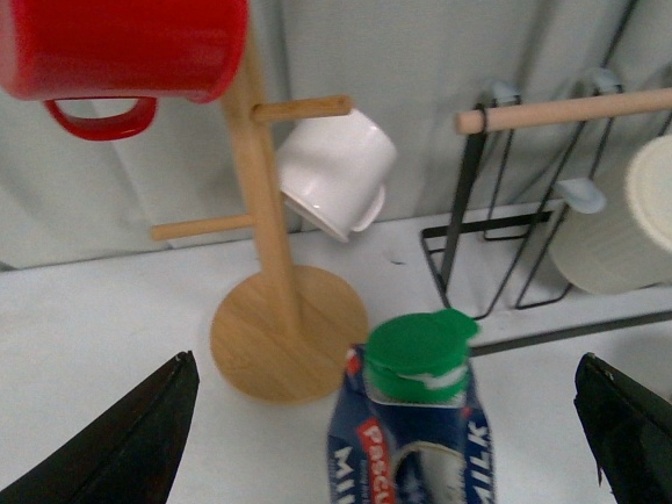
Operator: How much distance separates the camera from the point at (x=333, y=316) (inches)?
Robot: 14.8
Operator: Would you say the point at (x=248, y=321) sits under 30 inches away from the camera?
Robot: yes
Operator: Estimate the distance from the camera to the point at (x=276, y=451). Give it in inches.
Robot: 12.6
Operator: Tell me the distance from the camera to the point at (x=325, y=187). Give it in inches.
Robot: 10.6
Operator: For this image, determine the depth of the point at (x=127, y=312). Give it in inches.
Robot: 15.6
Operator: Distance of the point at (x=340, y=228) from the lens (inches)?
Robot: 11.1
